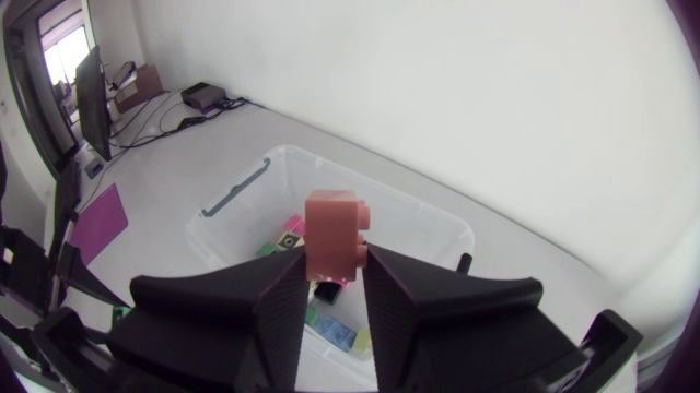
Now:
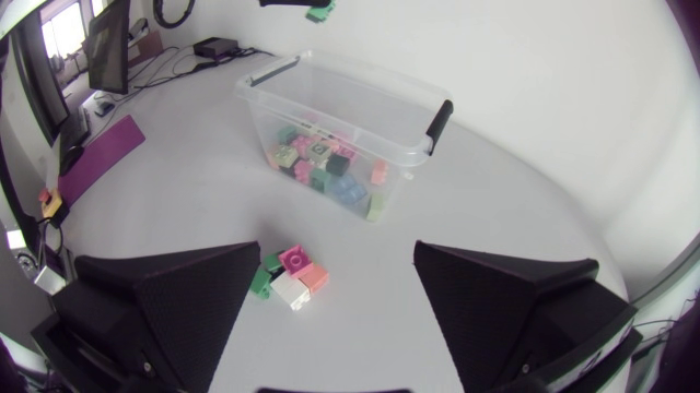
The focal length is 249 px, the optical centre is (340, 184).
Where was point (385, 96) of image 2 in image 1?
[382, 218]
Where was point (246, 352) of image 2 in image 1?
out of view
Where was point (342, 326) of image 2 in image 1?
out of view
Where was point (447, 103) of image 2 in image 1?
[464, 258]
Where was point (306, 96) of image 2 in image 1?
[286, 200]
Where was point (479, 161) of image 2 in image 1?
[498, 253]
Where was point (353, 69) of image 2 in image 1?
[339, 179]
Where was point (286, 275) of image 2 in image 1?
out of view
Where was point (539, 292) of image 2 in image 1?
on the gripper
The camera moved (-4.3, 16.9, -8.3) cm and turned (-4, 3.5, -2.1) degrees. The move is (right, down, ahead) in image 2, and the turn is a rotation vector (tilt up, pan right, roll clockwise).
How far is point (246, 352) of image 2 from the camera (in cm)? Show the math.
Same point in image 1: out of view, so can't triangulate
Depth by eye ≈ 24.5 cm
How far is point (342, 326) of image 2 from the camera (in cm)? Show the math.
Same point in image 1: out of view, so can't triangulate
Depth by eye ≈ 27.9 cm
